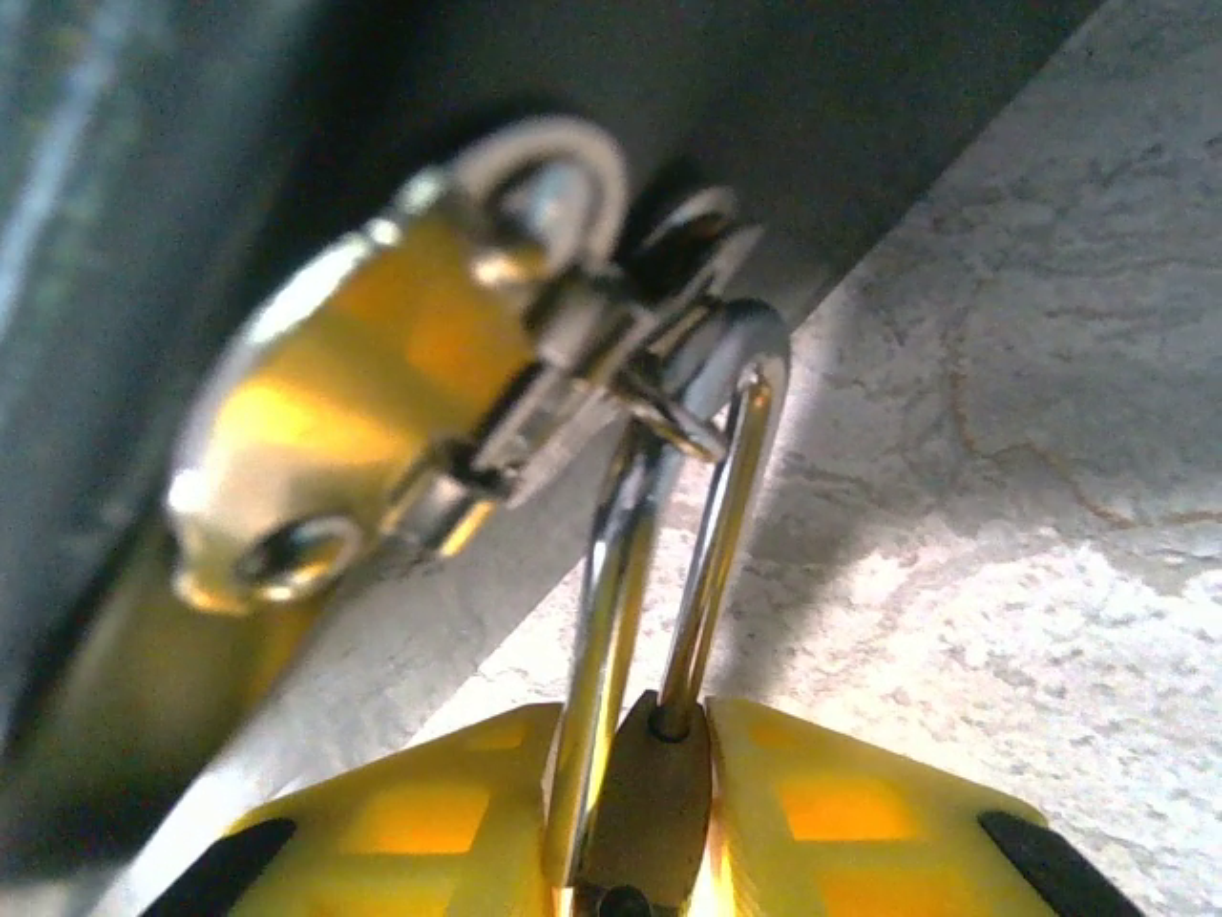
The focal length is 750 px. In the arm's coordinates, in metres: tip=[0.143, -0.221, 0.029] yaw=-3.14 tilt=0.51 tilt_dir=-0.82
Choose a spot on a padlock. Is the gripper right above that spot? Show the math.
Padlock: pixel (646, 803)
Where the gripper would land: (670, 679)
Gap right in the picture ≈ 0.008 m, ignoring height (the point only appears left of the landing spot because of the viewpoint)
Gap up in the picture ≈ 0.002 m
Picture right, in the arm's axes = (cos(yaw), sin(yaw)) = (cos(-3.14), sin(-3.14)) = (-1.000, -0.002)
Picture up, in the arm's axes = (-sin(yaw), cos(yaw)) = (0.002, -1.000)
Move = gap right × picture right + gap up × picture up = 0.008 × (-1.000, -0.002) + 0.002 × (0.002, -1.000) = (-0.008, -0.002) m
Goal = tip + move = (0.143, -0.221) + (-0.008, -0.002) = (0.135, -0.223) m
Distance to move = √((-0.008)² + (-0.002)²) = 0.008 m
Lined up (within 0.02 m)? 0.008 < 0.02, so yes
